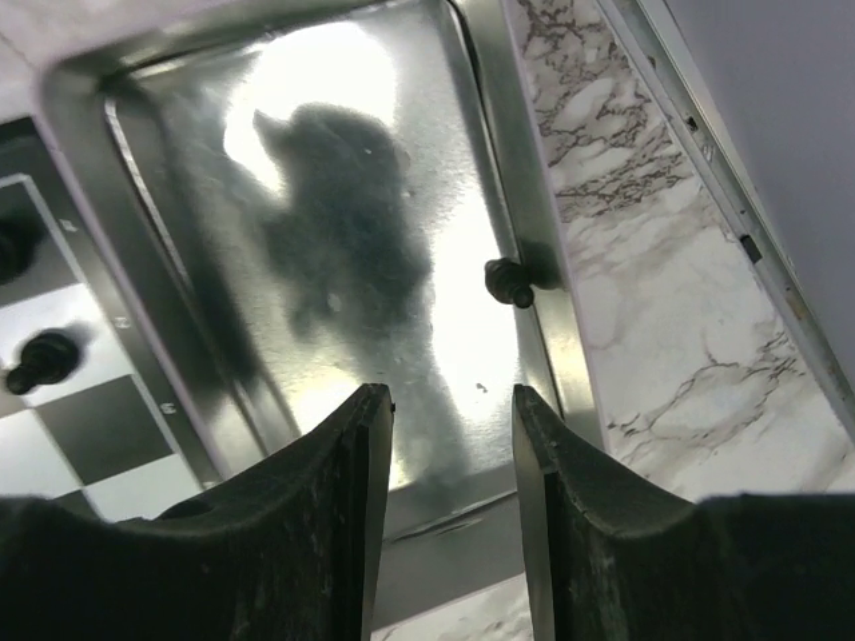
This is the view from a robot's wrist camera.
Query: Please work out how wide the black pawn at column 48, row 354 is. In centimeters, please. Format: JSON
Result: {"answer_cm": 1.5}
